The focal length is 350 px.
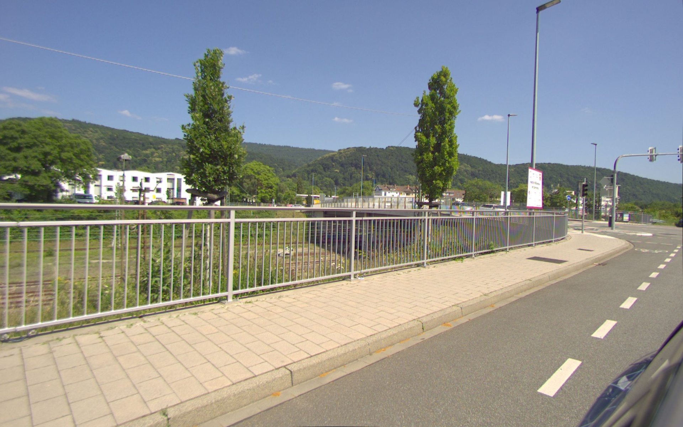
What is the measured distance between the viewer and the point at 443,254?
9958 mm

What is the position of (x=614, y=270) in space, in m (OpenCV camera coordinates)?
(7.04, 1.49, 8.95)

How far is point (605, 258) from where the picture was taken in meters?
11.5

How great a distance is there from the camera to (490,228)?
417 inches

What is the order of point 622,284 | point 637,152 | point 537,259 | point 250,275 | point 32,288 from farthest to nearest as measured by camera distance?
point 250,275 > point 32,288 > point 637,152 > point 537,259 > point 622,284

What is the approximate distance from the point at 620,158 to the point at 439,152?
22304 mm

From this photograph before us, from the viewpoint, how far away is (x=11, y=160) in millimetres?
58680

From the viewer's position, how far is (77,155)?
66.4m

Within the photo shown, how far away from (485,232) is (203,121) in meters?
8.25

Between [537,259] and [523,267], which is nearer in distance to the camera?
[523,267]

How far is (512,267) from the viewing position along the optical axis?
27.1 feet

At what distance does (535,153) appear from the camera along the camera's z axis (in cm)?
1396

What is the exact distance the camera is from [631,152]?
25209 millimetres

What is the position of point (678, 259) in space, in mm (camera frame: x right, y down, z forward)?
(10737, 1518, 11106)

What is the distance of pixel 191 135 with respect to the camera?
5695 mm

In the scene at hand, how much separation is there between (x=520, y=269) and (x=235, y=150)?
21.8 ft

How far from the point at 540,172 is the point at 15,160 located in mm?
76960

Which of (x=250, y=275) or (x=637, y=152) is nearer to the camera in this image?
(x=637, y=152)

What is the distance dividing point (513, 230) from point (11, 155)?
253ft

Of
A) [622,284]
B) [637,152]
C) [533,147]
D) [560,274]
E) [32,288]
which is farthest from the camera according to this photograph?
[32,288]

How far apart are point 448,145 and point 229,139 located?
6.75m

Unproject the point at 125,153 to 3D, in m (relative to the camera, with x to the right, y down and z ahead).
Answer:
(-11.52, -2.90, 19.20)

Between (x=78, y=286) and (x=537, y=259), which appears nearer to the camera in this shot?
(x=537, y=259)
